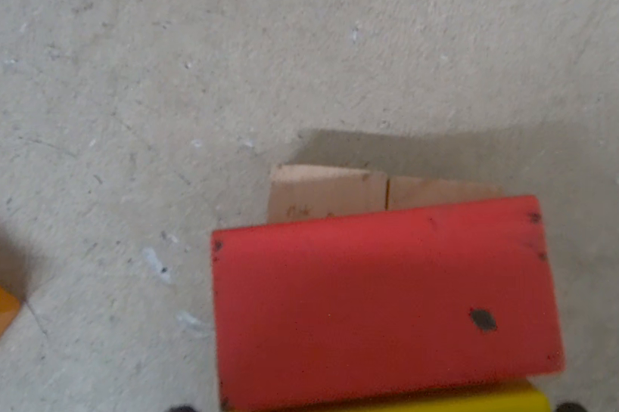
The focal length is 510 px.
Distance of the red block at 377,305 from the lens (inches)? 3.5
